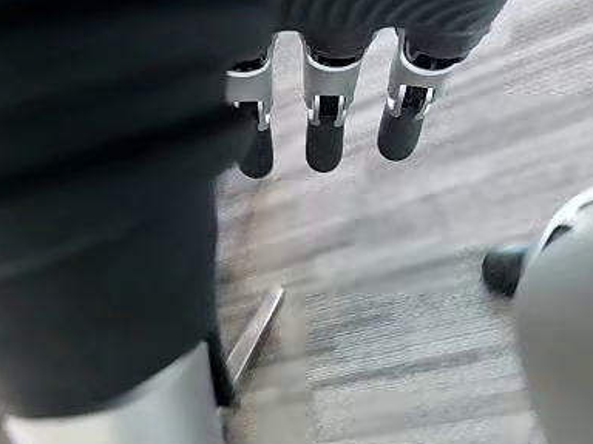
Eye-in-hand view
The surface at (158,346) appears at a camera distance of 2.6 inches.
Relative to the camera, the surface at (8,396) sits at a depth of 2.4 inches.
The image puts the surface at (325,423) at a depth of 23.5 inches.
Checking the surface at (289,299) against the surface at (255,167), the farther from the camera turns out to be the surface at (289,299).
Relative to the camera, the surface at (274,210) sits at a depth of 25.6 inches.
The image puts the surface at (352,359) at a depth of 23.2 inches.
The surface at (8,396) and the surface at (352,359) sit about 22.0 inches from each other.
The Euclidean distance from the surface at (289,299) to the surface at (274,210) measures 4.8 inches.
